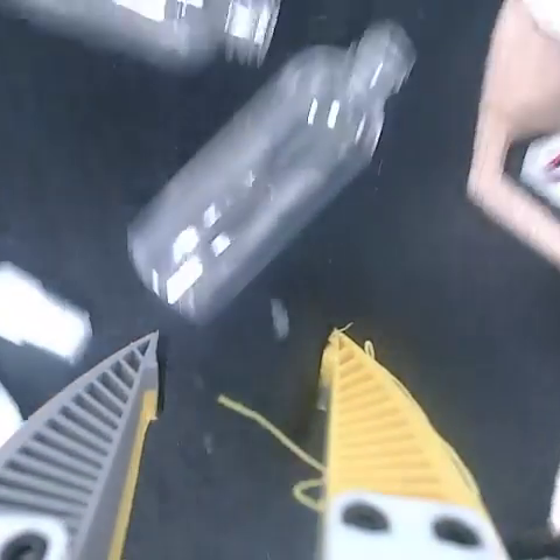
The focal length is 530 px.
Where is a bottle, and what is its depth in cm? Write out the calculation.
Position in the image: (307, 133)
Endpoints: (234, 118), (323, 206)
Span in pixels = √((323 - 234)² + (206 - 118)²) = 125 px
Actual span ≈ 5.0 cm
Depth = focal length · actual span / span in pixels = 530 · 5.0 / 125 = 21.2 cm
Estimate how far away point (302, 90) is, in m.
0.207
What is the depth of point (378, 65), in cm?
20.3
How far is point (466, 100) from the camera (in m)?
0.200
